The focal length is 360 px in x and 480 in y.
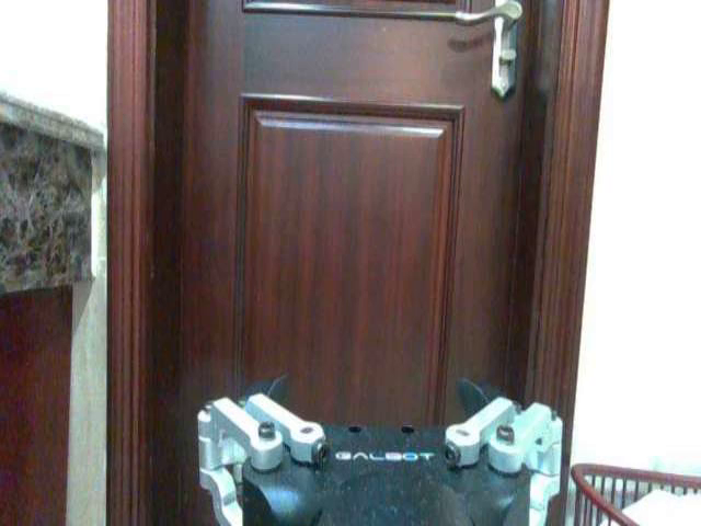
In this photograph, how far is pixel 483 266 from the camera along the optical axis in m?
0.700

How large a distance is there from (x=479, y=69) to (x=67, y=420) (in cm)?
91.6

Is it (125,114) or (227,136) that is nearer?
(125,114)

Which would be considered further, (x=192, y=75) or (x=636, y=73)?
(x=192, y=75)

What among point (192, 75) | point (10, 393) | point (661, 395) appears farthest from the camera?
point (192, 75)

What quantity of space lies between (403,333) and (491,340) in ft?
0.568

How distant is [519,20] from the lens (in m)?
0.662

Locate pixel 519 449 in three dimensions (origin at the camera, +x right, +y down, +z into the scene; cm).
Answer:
(5.4, 4.6, 11.9)

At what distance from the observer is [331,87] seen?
2.294ft

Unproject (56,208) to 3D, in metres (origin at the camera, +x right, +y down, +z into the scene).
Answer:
(-0.471, -0.068, 0.550)

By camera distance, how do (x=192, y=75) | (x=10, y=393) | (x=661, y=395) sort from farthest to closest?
(x=192, y=75), (x=661, y=395), (x=10, y=393)

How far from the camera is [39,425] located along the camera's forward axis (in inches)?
23.25

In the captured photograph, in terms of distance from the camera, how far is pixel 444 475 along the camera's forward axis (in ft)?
0.383

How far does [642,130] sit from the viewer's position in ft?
1.899

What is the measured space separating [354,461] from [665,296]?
2.266 ft

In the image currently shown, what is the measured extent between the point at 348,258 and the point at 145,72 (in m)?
0.434

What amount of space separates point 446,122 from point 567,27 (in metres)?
0.219

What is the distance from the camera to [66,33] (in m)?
0.611

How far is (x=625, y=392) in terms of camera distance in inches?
23.46

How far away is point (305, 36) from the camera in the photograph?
697 mm

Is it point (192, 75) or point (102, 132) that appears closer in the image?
point (102, 132)

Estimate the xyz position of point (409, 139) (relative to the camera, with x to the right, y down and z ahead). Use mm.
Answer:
(102, -187, 698)

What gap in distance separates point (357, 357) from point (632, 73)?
60.1cm
